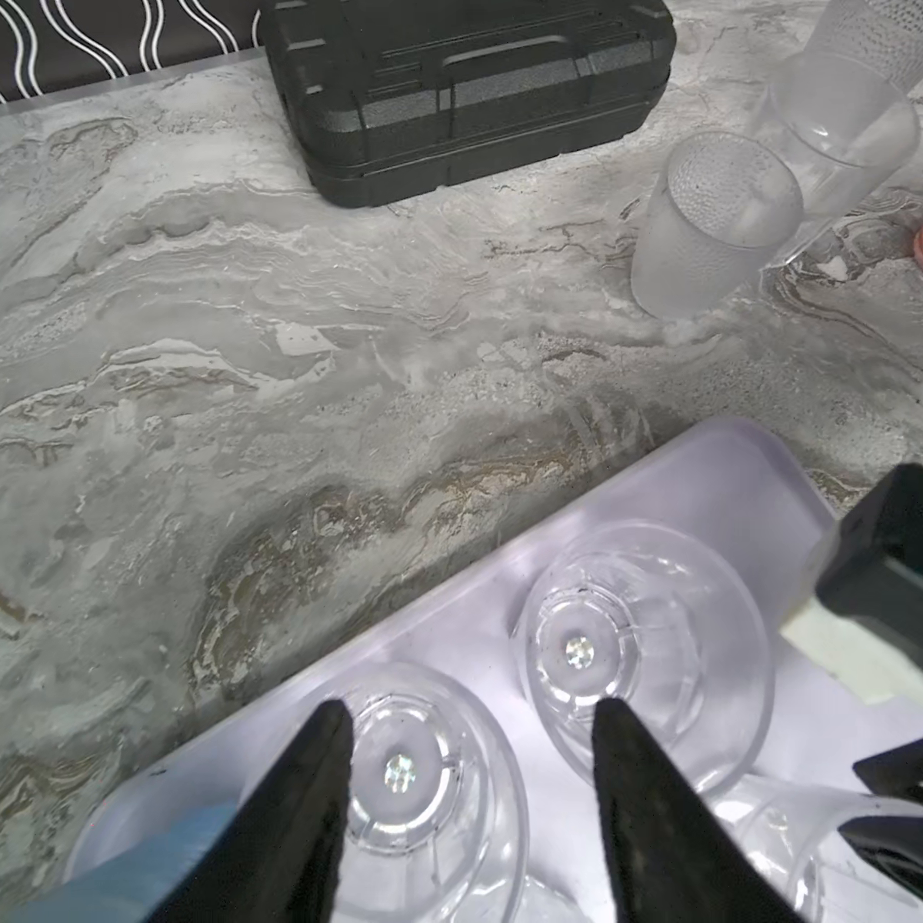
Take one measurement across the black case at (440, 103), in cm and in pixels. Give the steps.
Physical size ~ 23.5 cm
Edges: (283, 103), (654, 103)
Size in the image = 654 - 283 = 371 px
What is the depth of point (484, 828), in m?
0.225
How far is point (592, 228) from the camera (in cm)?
34.6
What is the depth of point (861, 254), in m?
0.358
